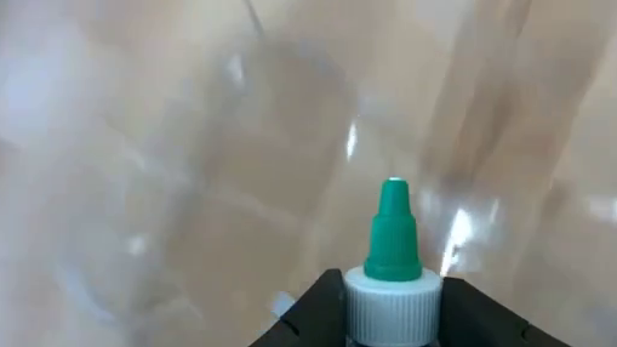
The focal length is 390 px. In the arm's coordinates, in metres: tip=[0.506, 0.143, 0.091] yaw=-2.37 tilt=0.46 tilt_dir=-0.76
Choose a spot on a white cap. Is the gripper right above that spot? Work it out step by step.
White cap: pixel (390, 307)
Going straight down, the gripper lands at: (397, 290)
Error right in the picture ≈ -0.003 m
Error up in the picture ≈ -0.003 m
Picture right, in the arm's axes = (cos(yaw), sin(yaw)) = (cos(-2.37), sin(-2.37)) = (-0.717, -0.697)
Picture up, in the arm's axes = (-sin(yaw), cos(yaw)) = (0.697, -0.717)
Move = error right × picture right + error up × picture up = -0.003 × (-0.717, -0.697) + (-0.003) × (0.697, -0.717) = (0.000, 0.004) m
Goal = tip + move = (0.506, 0.143) + (0.000, 0.004) = (0.506, 0.147) m
Distance to move = √(0.000² + 0.004²) = 0.004 m
Lined up (within 0.02 m)? 0.004 < 0.02, so yes
